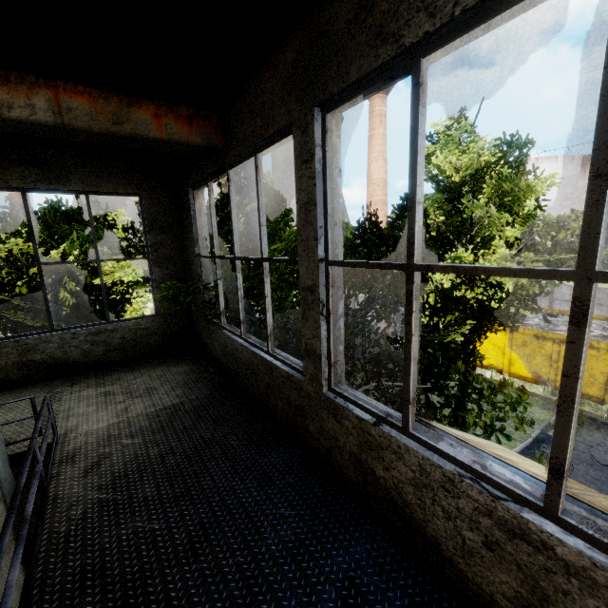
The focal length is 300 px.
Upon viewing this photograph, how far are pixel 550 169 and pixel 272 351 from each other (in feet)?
183

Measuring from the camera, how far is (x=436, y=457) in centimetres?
214

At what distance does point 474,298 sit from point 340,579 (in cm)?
679

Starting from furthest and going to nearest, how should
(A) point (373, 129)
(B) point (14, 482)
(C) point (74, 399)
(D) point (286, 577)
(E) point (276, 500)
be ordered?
(A) point (373, 129), (C) point (74, 399), (B) point (14, 482), (E) point (276, 500), (D) point (286, 577)

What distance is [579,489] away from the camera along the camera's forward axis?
228 centimetres

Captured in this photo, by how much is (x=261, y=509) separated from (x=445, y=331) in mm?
7558

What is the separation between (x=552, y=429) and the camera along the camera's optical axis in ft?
35.5

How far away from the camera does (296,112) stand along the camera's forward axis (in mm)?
2789

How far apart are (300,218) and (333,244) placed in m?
0.44

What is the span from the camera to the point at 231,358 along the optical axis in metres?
5.30

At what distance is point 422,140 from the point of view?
1.95 meters

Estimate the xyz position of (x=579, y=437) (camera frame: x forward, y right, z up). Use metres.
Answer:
(10.34, 9.35, -4.54)

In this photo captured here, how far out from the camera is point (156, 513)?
285cm

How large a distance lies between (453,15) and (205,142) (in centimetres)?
332

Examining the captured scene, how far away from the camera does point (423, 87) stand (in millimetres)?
1886

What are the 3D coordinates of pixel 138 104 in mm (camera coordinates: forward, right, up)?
(3596, -1961, 2354)

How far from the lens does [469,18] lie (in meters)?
1.59

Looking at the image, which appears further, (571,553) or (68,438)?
(68,438)

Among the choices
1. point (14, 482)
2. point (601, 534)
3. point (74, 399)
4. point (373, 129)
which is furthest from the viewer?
point (373, 129)

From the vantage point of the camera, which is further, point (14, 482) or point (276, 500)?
point (14, 482)

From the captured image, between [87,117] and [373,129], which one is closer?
[87,117]

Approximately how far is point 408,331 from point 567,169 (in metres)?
57.7

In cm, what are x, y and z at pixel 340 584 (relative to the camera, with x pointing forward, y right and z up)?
(220, 26, -203)
